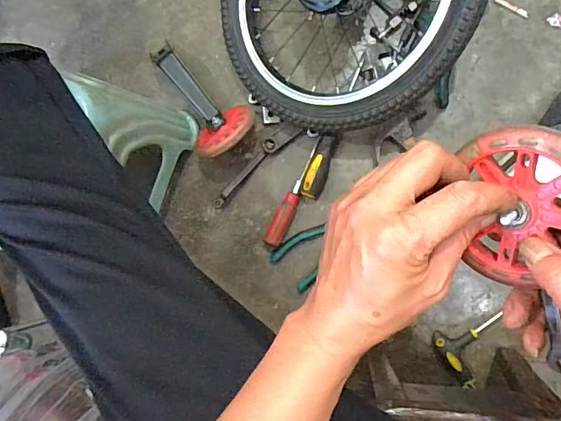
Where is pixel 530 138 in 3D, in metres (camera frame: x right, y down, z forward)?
(0.151, -0.043, 0.269)

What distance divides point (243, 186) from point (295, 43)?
0.238 meters

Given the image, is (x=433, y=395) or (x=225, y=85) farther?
(x=225, y=85)

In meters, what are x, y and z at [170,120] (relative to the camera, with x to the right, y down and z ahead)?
(-0.161, -0.132, 0.670)

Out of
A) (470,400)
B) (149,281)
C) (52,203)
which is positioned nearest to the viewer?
(149,281)

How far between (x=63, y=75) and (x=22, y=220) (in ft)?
0.655

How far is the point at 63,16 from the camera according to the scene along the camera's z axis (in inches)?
30.83

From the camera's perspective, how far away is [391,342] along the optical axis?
2.205 feet

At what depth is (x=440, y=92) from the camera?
0.663 m

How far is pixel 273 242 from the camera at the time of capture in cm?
69.5

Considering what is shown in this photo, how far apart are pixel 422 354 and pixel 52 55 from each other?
771 millimetres

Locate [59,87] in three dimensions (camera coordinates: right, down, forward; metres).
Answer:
(-0.252, -0.140, 0.526)

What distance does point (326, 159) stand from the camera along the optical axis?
692mm

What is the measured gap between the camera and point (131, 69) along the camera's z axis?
2.508 feet

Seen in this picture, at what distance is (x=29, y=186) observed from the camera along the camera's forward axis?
46.2cm

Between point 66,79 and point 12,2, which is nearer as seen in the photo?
point 66,79

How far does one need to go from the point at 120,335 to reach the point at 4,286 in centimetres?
50.4

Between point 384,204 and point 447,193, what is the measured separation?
3.5cm

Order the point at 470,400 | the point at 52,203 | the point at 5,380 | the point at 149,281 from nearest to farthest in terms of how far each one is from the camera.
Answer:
the point at 149,281, the point at 52,203, the point at 5,380, the point at 470,400

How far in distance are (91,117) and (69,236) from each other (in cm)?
16.4

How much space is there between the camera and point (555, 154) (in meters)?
0.263

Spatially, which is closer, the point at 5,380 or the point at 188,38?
the point at 5,380

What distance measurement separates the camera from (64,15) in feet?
2.570
